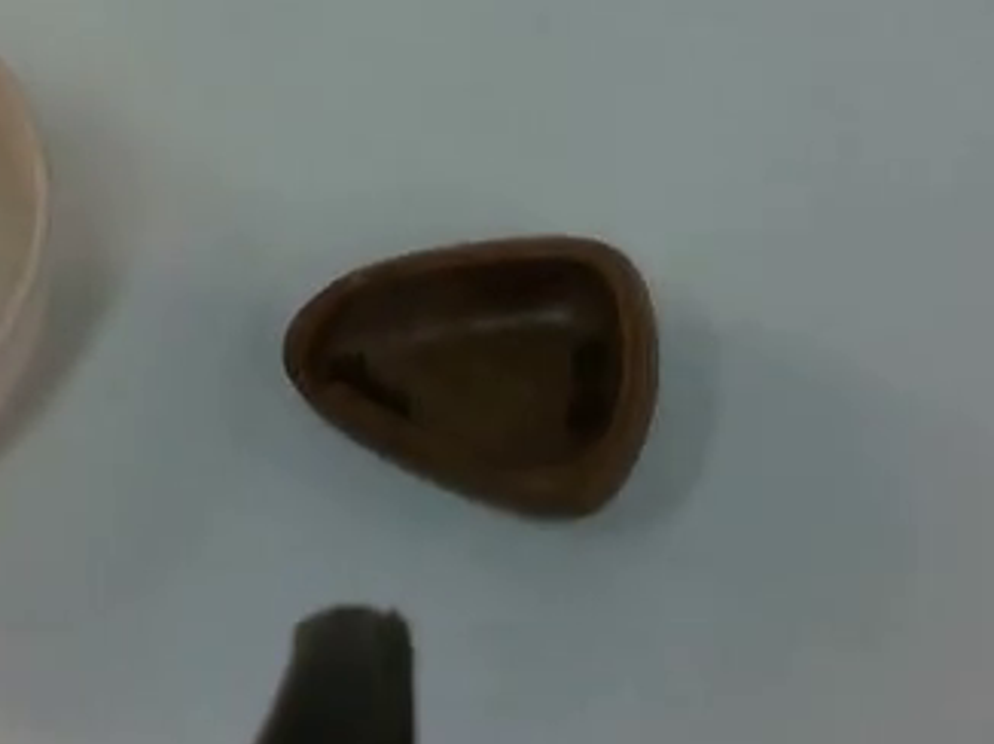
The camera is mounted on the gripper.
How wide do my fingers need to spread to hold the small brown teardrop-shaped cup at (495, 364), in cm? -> 9.2 centimetres.
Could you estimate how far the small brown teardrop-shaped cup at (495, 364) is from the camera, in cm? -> 48.7 centimetres.
